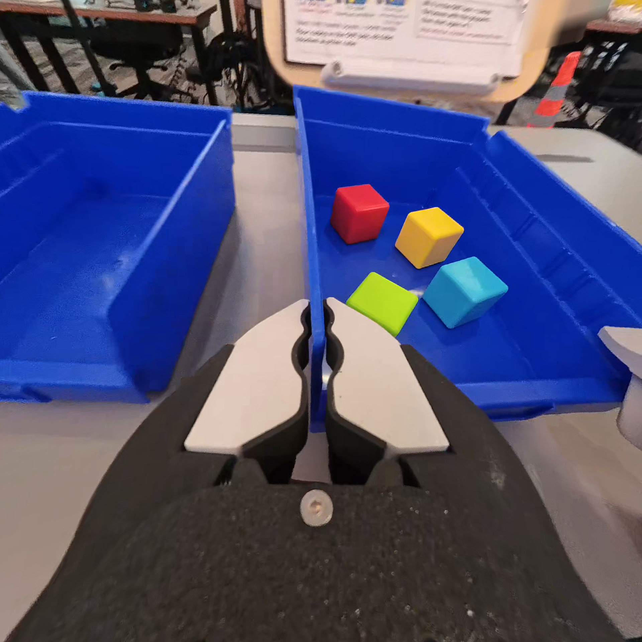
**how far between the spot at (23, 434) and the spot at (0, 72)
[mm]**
1186 mm

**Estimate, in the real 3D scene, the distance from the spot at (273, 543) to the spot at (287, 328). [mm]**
68 mm

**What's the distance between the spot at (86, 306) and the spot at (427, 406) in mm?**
297 mm

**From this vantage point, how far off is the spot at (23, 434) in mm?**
180 mm

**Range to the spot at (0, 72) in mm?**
752 mm

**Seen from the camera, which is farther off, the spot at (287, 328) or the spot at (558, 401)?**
the spot at (558, 401)

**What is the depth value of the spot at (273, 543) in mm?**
45 mm

